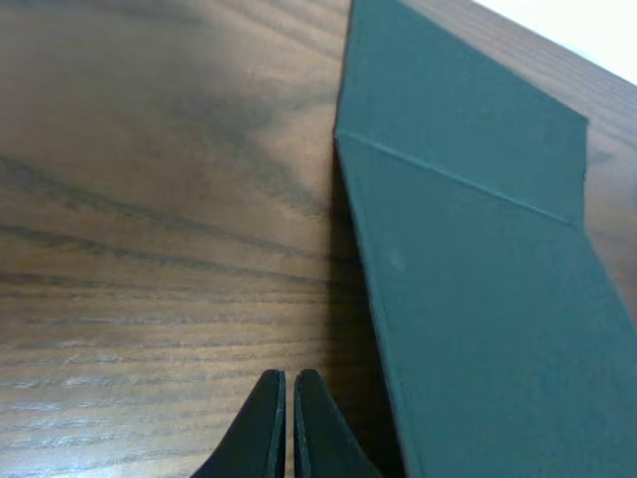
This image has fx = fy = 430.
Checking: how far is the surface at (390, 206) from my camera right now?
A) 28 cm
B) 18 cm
B
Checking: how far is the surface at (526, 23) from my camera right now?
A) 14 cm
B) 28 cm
B
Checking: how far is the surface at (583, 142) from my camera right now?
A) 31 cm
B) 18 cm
A
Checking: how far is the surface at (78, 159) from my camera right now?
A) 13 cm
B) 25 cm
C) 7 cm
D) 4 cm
A
